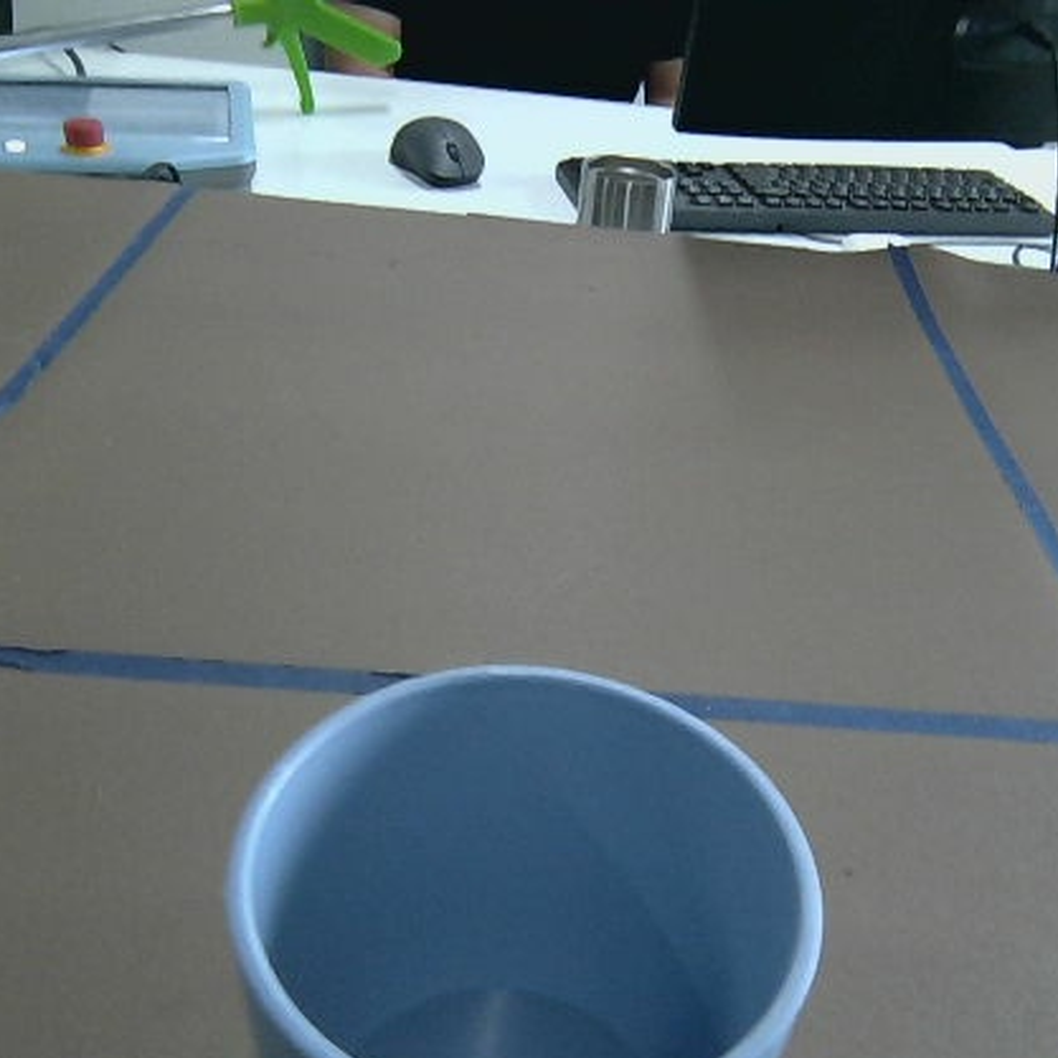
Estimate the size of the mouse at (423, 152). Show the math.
Actual size ≈ 8.4 cm
Endpoints: (389, 152), (483, 152)
Size in the image = 483 - 389 = 94 px
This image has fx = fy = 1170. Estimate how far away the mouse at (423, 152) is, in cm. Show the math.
Depth = focal length * actual size / size in the image = 1170 * 8.4 / 94 = 104.6 cm
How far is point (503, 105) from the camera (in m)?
1.226
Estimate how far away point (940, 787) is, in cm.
32.9
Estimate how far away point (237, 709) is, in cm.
32.6
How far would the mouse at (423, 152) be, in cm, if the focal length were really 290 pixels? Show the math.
Depth = focal length * actual size / size in the image = 290 * 8.4 / 94 = 25.9 cm
